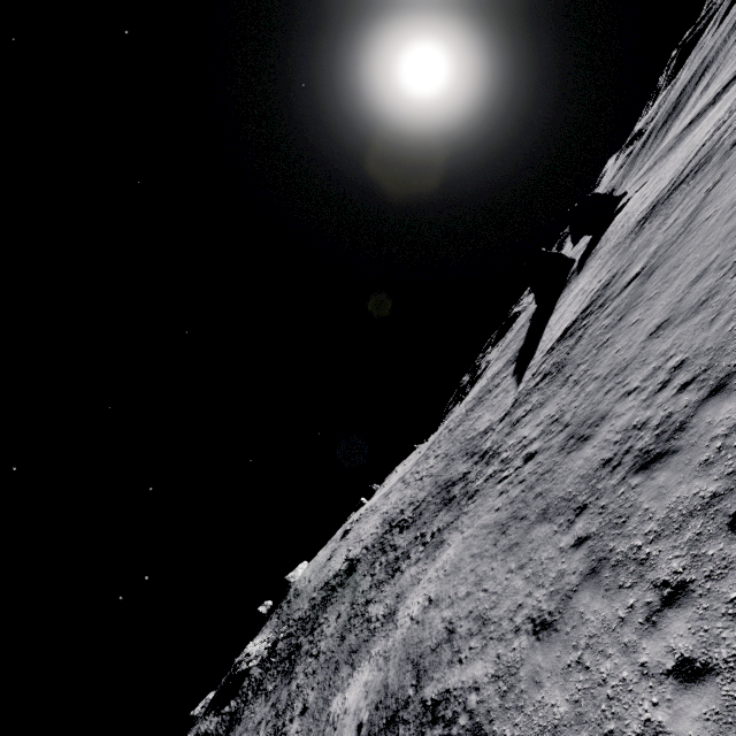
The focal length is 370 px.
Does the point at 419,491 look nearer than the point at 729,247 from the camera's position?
No

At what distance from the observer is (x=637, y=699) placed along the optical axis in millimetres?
4637

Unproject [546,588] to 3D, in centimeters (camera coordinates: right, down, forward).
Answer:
(406, 500, 836)

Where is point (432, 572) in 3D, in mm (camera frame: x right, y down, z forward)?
(3220, 10114, 18234)

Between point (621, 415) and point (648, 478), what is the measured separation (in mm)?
3415

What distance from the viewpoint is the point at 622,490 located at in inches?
309

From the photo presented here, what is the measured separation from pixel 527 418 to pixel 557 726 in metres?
15.5

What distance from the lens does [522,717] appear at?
6.48m

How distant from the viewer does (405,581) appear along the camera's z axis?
22.4m

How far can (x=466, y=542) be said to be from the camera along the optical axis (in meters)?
16.1

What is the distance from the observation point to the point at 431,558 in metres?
20.4

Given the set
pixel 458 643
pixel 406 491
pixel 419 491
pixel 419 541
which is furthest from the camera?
pixel 406 491

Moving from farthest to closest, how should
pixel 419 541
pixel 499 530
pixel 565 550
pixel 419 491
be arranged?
pixel 419 491
pixel 419 541
pixel 499 530
pixel 565 550

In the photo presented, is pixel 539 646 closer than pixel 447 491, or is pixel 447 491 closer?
pixel 539 646

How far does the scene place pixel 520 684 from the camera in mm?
7047

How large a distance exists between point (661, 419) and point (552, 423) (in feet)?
25.3

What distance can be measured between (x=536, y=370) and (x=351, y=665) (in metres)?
21.9

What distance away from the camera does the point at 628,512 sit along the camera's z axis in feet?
23.5

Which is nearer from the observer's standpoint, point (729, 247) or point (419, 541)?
point (729, 247)

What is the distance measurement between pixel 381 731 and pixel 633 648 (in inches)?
417

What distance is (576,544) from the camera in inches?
325

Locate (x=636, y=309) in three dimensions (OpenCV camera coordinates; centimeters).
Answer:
(1061, -230, 1455)

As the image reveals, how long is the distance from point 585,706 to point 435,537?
18.0 m
